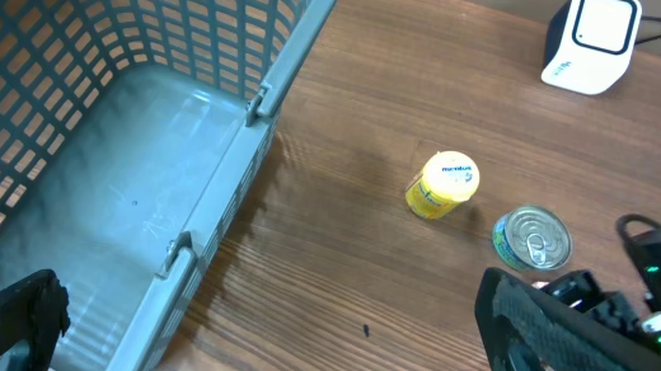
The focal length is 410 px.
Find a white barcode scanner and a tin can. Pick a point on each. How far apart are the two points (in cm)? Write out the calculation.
White barcode scanner: at (594, 24), depth ≈ 55.7 cm
Tin can: at (531, 235), depth ≈ 47.1 cm
Gap across the image ≈ 30.4 cm
Depth gap = 55.7 - 47.1 = 8.6 cm
Straight-line distance = √(gap across the image² + depth gap²) = √(30.4² + 8.6²) = 31.6 cm
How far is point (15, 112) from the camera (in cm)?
42.1
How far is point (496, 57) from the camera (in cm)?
62.4
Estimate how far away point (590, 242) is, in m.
0.501
